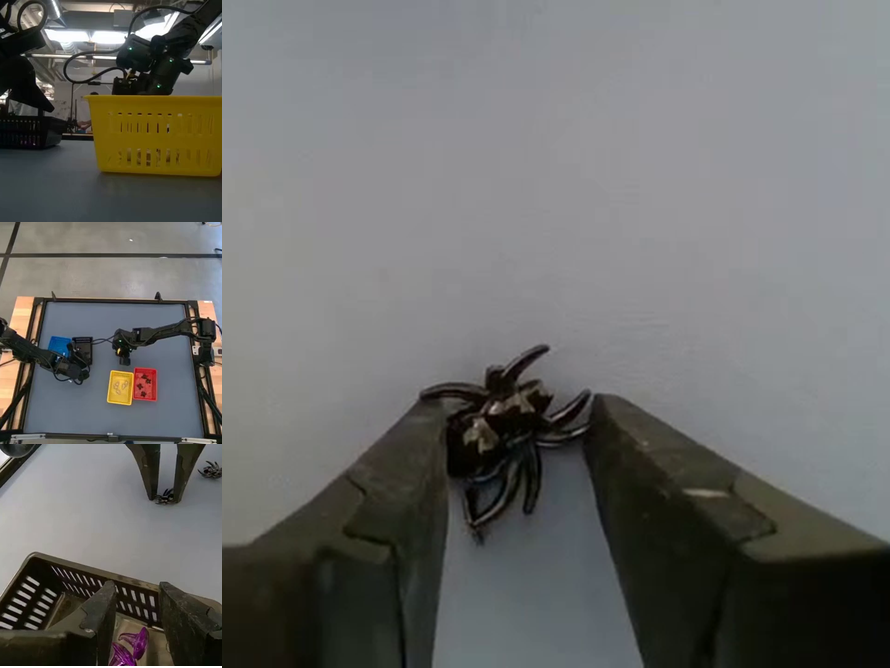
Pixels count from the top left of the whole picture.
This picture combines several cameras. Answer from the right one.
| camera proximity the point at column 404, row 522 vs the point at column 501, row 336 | the point at column 404, row 522 |
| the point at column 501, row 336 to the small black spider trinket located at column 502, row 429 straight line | 1.7 cm |
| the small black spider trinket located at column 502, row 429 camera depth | 9.9 cm |
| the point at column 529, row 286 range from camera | 10.7 cm |
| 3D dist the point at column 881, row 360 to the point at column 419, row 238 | 8.1 cm |
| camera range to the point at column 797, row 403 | 10.9 cm |
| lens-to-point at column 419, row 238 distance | 10.6 cm |
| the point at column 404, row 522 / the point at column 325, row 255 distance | 5.9 cm |
